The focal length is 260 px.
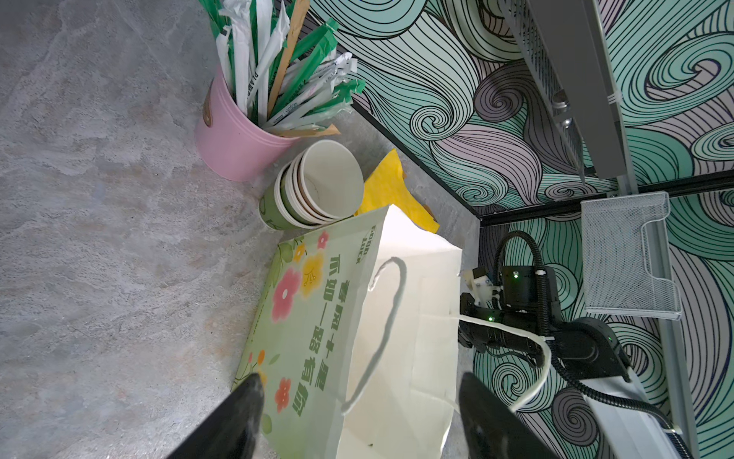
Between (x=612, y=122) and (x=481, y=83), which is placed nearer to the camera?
(x=612, y=122)

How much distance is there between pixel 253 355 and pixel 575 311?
81.8 centimetres

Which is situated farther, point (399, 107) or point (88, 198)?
point (399, 107)

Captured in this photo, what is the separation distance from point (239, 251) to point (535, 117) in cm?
65.0

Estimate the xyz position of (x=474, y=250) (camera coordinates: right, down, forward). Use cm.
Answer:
(38.3, 5.2, 87.1)

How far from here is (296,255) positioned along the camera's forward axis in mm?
343

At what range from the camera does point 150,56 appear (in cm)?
34.1

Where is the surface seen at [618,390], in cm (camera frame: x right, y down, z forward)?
(30.9, 17.5, 30.9)

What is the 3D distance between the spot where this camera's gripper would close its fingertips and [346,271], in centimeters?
14.3

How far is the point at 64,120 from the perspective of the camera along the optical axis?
0.929ft

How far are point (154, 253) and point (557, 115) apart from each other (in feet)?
1.865

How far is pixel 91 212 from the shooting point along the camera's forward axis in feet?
0.946

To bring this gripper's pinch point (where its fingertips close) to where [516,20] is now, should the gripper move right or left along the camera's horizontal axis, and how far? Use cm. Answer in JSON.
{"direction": "right", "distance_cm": 17.4}

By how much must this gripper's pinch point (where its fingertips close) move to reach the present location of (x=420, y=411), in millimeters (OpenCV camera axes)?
(64, 131, 187)

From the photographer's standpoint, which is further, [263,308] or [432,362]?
[263,308]

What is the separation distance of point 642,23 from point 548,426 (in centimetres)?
81.8

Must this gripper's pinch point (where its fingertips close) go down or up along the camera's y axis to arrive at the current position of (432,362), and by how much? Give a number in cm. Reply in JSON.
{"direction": "down", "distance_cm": 8.3}

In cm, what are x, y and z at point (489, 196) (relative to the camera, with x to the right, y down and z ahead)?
(42.3, -11.9, 85.6)

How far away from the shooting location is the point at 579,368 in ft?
1.087

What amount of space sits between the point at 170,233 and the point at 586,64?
1.783 feet

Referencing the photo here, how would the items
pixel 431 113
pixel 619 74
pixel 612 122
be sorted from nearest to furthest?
pixel 612 122 < pixel 619 74 < pixel 431 113

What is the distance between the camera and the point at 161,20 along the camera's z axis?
354mm

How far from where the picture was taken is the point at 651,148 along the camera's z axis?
0.556 meters

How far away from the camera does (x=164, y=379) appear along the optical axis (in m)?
0.311

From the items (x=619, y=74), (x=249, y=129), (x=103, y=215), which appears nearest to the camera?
(x=249, y=129)

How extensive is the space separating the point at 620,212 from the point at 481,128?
0.399 meters

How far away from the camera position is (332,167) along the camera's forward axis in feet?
1.108
